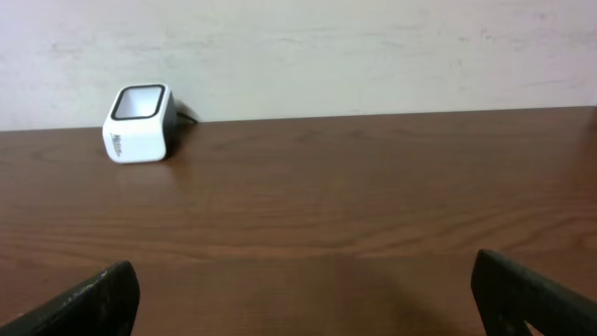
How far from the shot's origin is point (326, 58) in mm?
554

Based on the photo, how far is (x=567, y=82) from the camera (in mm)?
577

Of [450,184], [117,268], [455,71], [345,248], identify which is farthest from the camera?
[455,71]

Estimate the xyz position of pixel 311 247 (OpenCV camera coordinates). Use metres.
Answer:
(0.013, 0.080, 0.329)

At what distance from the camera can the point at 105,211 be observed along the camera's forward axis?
396 mm

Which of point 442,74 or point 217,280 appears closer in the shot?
point 217,280

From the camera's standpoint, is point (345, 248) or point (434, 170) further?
point (434, 170)

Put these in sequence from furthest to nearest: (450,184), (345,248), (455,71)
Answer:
(455,71) → (450,184) → (345,248)

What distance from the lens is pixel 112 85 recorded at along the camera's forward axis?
57.7 centimetres

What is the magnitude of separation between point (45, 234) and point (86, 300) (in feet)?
1.240

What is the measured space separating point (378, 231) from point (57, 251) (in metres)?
0.338

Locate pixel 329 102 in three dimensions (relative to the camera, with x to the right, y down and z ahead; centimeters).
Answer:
(5.7, -11.9, 59.5)

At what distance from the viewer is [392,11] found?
51.8 cm

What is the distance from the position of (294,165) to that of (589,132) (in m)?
0.465

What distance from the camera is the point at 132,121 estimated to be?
0.469m

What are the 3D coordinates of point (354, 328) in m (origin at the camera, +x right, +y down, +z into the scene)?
(0.043, 0.124, 0.252)

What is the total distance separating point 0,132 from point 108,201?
0.409 metres

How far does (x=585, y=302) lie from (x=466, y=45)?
1.898ft

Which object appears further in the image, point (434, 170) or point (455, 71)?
point (455, 71)

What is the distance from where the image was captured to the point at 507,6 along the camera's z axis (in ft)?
1.691

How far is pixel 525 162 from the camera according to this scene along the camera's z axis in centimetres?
44.2

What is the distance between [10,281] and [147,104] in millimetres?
282

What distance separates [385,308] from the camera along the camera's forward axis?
0.871 feet
